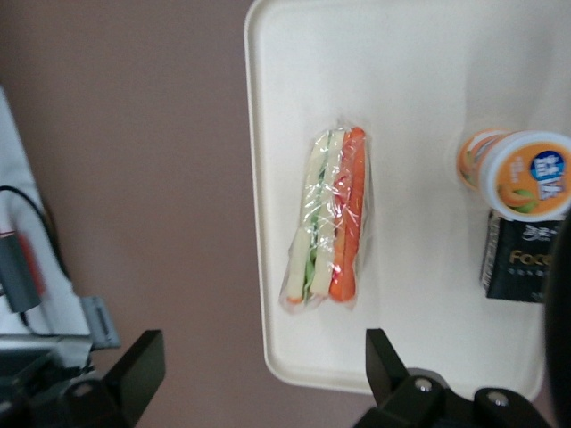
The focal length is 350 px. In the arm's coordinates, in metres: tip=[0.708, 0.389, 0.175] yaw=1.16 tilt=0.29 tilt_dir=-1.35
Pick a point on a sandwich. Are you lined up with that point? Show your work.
Sandwich: pixel (329, 219)
Where the gripper would land: (309, 246)
Offset right in the image ≈ 0.013 m
Offset up in the image ≈ 0.018 m
Image right, in the arm's axes = (cos(yaw), sin(yaw)) = (cos(1.16), sin(1.16)) = (0.399, 0.917)
Image up, in the arm's axes = (-sin(yaw), cos(yaw)) = (-0.917, 0.399)
Move = offset right * image right + offset up * image up = 0.013 * (0.399, 0.917) + 0.018 * (-0.917, 0.399) = (-0.011, 0.019) m
New position = tip + move = (0.708, 0.389) + (-0.011, 0.019) = (0.697, 0.408) m
Distance to move = sqrt((-0.011)^2 + 0.019^2) = 0.022 m
Lined up (within 0.02 m)? 0.022 >= 0.02, so no
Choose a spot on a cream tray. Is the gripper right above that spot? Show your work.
Cream tray: pixel (419, 107)
Where the gripper would land: (309, 246)
Offset right in the image ≈ 0.077 m
Offset up in the image ≈ 0.096 m
Image right, in the arm's axes = (cos(yaw), sin(yaw)) = (cos(1.16), sin(1.16)) = (0.399, 0.917)
Image up, in the arm's axes = (-sin(yaw), cos(yaw)) = (-0.917, 0.399)
Move = offset right * image right + offset up * image up = 0.077 * (0.399, 0.917) + 0.096 * (-0.917, 0.399) = (-0.057, 0.109) m
New position = tip + move = (0.708, 0.389) + (-0.057, 0.109) = (0.651, 0.498) m
Distance to move = sqrt((-0.057)^2 + 0.109^2) = 0.123 m
Lined up (within 0.02 m)? 0.123 >= 0.02, so no
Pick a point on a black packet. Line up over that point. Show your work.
Black packet: pixel (522, 259)
Where the gripper would land: (309, 246)
Offset right in the image ≈ 0.160 m
Offset up in the image ≈ -0.019 m
Image right, in the arm's axes = (cos(yaw), sin(yaw)) = (cos(1.16), sin(1.16)) = (0.399, 0.917)
Image up, in the arm's axes = (-sin(yaw), cos(yaw)) = (-0.917, 0.399)
Move = offset right * image right + offset up * image up = 0.160 * (0.399, 0.917) + (-0.019) * (-0.917, 0.399) = (0.081, 0.139) m
New position = tip + move = (0.708, 0.389) + (0.081, 0.139) = (0.789, 0.528) m
Distance to move = sqrt(0.081^2 + 0.139^2) = 0.161 m
Lined up before moving (within 0.02 m)? 0.161 >= 0.02, so no
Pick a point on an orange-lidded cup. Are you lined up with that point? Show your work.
Orange-lidded cup: pixel (526, 173)
Where the gripper would land: (309, 246)
Offset right in the image ≈ 0.130 m
Offset up in the image ≈ 0.059 m
Image right, in the arm's axes = (cos(yaw), sin(yaw)) = (cos(1.16), sin(1.16)) = (0.399, 0.917)
Image up, in the arm's axes = (-sin(yaw), cos(yaw)) = (-0.917, 0.399)
Move = offset right * image right + offset up * image up = 0.130 * (0.399, 0.917) + 0.059 * (-0.917, 0.399) = (-0.002, 0.143) m
New position = tip + move = (0.708, 0.389) + (-0.002, 0.143) = (0.706, 0.532) m
Distance to move = sqrt((-0.002)^2 + 0.143^2) = 0.143 m
Lined up (within 0.02 m)? 0.143 >= 0.02, so no
